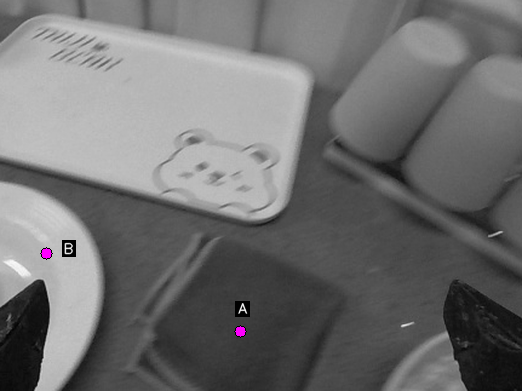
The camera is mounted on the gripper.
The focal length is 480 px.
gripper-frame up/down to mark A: Down: 194 millimeters
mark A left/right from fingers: Right: 22 millimeters
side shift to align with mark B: Left: 129 millimeters
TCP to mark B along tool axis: 228 millimeters
